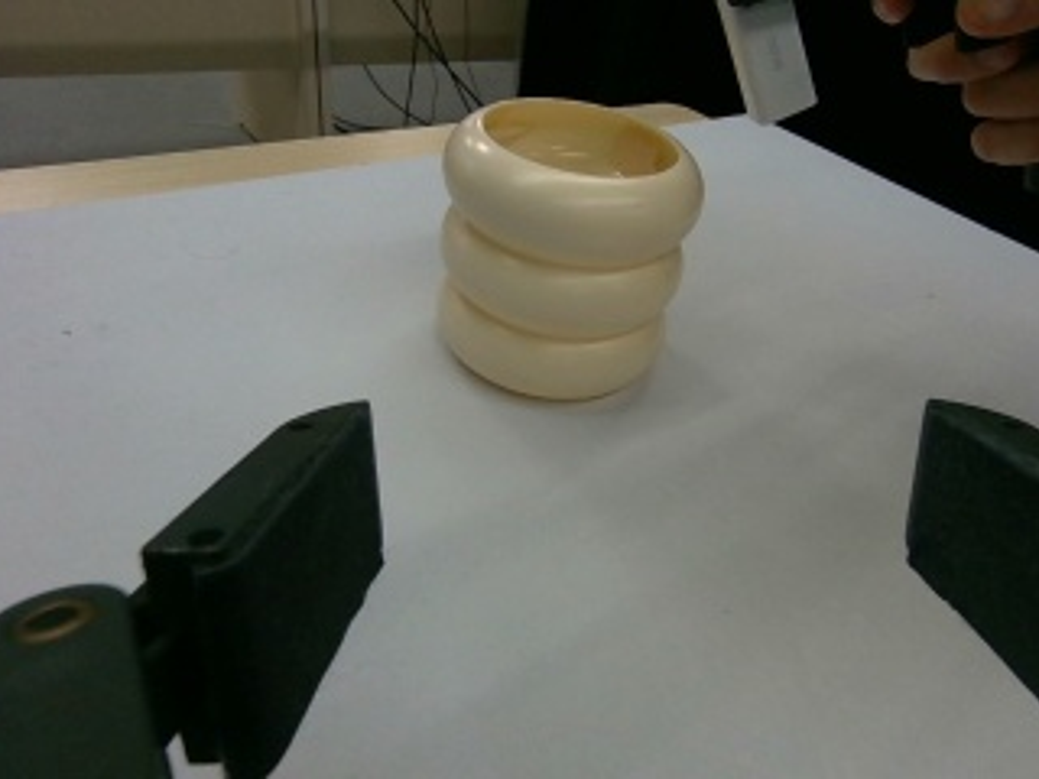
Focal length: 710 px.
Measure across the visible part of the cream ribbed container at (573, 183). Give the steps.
True size: about 13.1 cm
Edge pixels: (564, 398), (577, 103)
Apparent size = sqrt((577 - 564)^2 + (398 - 103)^2) = 295 px
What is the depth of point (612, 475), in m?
0.28
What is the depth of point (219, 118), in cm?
159.3
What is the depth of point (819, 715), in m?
0.22
